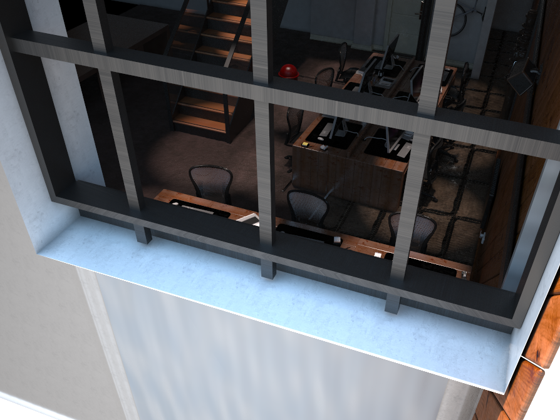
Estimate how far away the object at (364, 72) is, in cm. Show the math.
Edges: (354, 74), (374, 69)
True size ≈ 38.4 cm
Size in pixels = √((374 − 354)² + (74 − 69)²) = 21 px
Focal length ≈ 560 px
Distance from the camera = focal length × true size / size in pixels = 560 × 38.4 / 21 = 1024.0 cm
